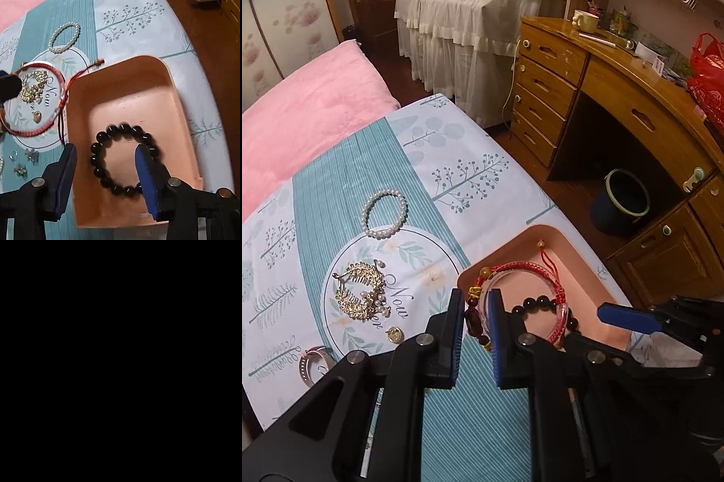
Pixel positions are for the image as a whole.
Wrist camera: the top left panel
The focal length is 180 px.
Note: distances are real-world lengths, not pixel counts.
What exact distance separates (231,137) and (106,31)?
78.8 cm

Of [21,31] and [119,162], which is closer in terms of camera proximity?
[119,162]

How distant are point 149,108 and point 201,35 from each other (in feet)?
3.215

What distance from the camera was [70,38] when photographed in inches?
12.09

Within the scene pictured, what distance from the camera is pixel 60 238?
21.4 centimetres

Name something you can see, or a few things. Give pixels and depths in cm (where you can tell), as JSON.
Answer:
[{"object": "pink tray", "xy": [126, 88], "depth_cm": 23.4}, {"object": "red bracelet", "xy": [41, 105]}, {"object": "black bead bracelet", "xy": [120, 159]}]

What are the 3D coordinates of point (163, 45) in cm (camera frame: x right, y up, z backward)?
(6.6, 11.0, -23.8)

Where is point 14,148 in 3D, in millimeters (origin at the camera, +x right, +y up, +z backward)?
(-197, -58, -285)

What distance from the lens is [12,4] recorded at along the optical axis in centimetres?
81.8

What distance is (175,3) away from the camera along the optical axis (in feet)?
3.360

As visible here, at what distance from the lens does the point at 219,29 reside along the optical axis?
2.882 ft

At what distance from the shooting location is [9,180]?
273 mm

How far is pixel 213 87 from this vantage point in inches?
32.72

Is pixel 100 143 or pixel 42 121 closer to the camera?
pixel 100 143

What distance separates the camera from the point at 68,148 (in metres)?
0.114

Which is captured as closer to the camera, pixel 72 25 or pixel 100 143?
pixel 100 143

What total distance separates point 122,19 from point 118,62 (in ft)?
0.445

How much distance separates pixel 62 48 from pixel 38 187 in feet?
0.952
